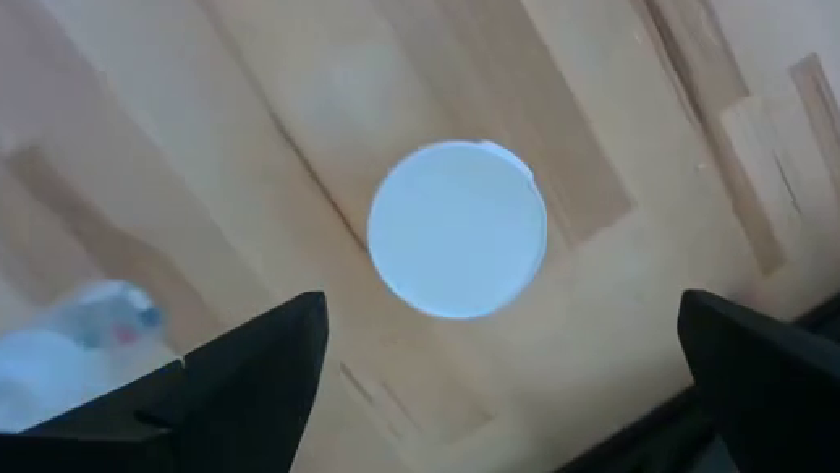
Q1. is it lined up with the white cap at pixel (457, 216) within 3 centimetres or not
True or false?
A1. true

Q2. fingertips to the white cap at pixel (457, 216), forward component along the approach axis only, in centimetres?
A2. 3.4

